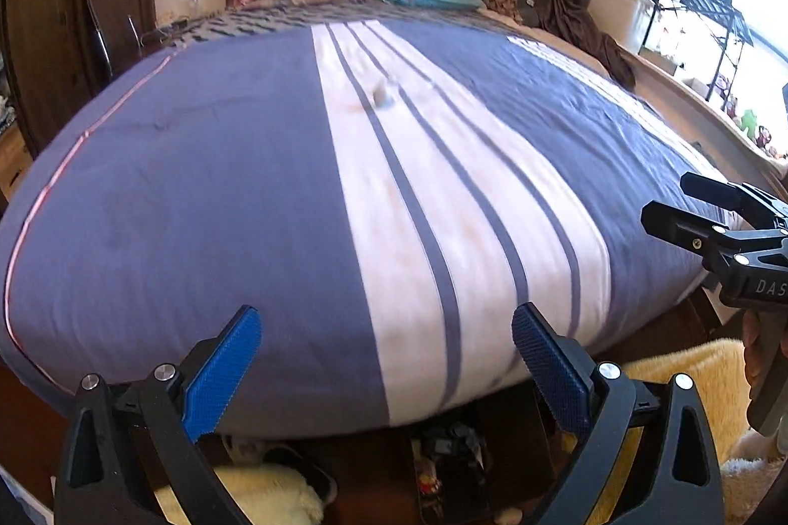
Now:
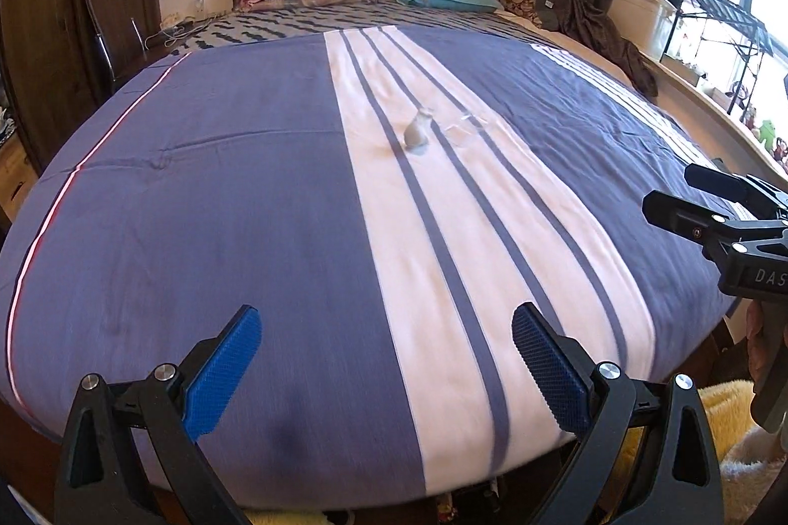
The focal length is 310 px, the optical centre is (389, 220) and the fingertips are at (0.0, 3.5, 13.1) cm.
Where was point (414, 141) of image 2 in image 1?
[382, 101]
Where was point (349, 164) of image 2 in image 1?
[327, 124]
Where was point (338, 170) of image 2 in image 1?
[318, 130]
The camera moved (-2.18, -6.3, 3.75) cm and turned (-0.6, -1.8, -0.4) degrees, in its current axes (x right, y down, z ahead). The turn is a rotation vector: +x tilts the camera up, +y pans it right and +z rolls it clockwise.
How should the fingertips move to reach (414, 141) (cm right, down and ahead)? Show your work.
In image 1: (382, 101)
Lens distortion: too large to triangulate
Estimated depth ≈ 29.1 cm
Right of the camera ≈ 2.4 cm
Down from the camera ≈ -7.6 cm
From the fingertips = (right, down, depth) − fingertips = (2.4, -7.6, 29.1) − (0.0, 3.5, 13.1) = (2.4, -11.1, 16.0) cm
Is that point where the fingertips would close? no
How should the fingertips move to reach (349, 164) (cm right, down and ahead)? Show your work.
In image 1: (327, 124)
Lens distortion: too large to triangulate
Estimated depth ≈ 27.8 cm
Right of the camera = (x − centre x) × depth ÷ focal length = (349 − 389) × 27.8 ÷ 310 = -3.6 cm
Down from the camera = (y − centre y) × depth ÷ focal length = (164 − 220) × 27.8 ÷ 310 = -5.0 cm
From the fingertips = (right, down, depth) − fingertips = (-3.6, -5.0, 27.8) − (0.0, 3.5, 13.1) = (-3.6, -8.5, 14.7) cm
Is that point where the fingertips would close? no
